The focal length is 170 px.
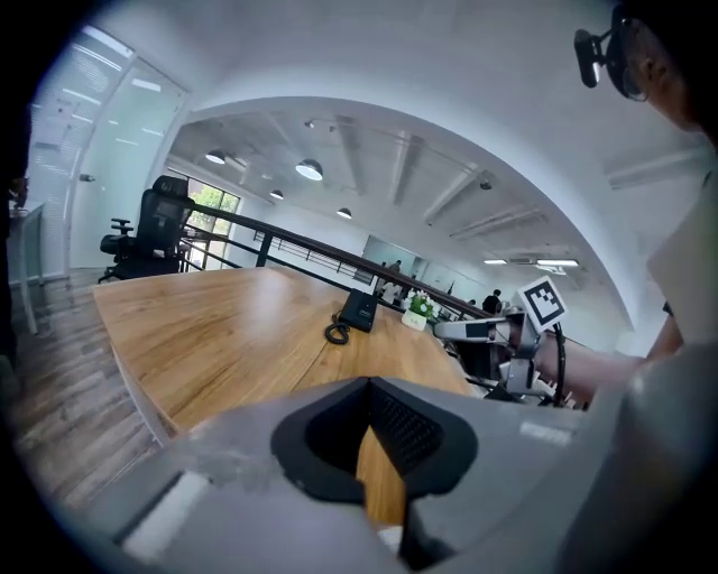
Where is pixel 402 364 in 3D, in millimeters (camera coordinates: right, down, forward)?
(111, 217, 464)

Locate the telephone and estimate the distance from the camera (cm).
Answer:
(359, 311), 61.6 cm

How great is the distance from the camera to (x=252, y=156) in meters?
3.465

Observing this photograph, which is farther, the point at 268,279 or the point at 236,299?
the point at 268,279

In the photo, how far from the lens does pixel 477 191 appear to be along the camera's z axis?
2.749m

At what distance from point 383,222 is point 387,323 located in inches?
202.40

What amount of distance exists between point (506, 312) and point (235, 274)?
33.17 inches

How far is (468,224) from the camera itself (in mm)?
4176

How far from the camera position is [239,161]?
129.78 inches

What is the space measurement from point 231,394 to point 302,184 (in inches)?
246.75

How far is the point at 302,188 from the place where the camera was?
4943 millimetres

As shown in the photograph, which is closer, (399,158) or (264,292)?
(264,292)

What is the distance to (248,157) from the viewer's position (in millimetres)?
3416

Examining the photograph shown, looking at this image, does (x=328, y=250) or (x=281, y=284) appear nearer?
(x=281, y=284)

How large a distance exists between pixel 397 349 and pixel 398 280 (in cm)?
64.1

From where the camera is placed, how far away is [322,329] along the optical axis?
1.611ft

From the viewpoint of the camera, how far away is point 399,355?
51.1 cm

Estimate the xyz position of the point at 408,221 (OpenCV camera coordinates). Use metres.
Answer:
(1.463, -2.263, 5.204)
